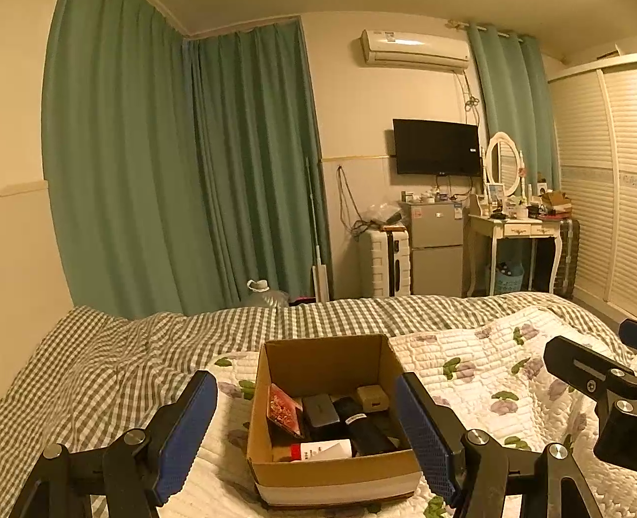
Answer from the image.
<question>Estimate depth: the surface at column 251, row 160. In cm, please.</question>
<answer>roughly 223 cm</answer>
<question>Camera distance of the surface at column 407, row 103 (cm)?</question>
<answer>roughly 210 cm</answer>
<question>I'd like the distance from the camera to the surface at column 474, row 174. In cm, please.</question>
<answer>roughly 216 cm</answer>
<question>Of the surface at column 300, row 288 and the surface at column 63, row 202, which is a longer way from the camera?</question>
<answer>the surface at column 300, row 288</answer>
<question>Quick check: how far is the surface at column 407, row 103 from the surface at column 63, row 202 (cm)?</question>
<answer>roughly 228 cm</answer>
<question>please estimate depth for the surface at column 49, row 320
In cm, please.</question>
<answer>roughly 61 cm</answer>
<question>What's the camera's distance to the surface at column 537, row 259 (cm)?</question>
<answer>roughly 221 cm</answer>
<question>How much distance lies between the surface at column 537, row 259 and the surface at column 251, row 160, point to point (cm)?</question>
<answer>roughly 254 cm</answer>
